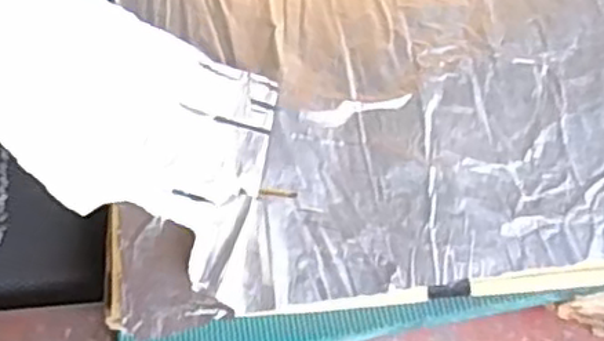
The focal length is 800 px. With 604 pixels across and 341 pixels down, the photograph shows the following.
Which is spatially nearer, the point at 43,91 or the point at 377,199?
the point at 43,91

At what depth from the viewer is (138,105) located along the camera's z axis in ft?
1.143

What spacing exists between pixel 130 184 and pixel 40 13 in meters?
0.081

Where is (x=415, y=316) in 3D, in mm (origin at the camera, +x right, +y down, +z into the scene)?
(49, 63, 357)

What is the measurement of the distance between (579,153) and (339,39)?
0.414ft

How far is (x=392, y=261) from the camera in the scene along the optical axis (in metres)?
0.349

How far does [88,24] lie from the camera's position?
334mm

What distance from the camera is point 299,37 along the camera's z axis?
0.407m

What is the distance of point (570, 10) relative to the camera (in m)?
0.398

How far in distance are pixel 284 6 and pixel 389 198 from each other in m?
0.123

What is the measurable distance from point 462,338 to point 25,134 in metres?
0.215

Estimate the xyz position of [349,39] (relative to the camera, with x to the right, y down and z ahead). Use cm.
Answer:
(2.4, -6.7, 40.3)

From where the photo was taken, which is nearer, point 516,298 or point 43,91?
point 43,91

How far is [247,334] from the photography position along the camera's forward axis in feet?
1.162

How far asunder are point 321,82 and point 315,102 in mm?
13

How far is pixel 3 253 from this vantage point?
41.1 cm

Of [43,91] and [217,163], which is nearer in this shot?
[43,91]

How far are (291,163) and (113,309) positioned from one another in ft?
0.339

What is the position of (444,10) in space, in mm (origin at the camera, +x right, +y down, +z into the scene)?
(72, -81, 404)

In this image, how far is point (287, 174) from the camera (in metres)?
0.370

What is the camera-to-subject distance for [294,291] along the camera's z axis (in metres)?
0.348
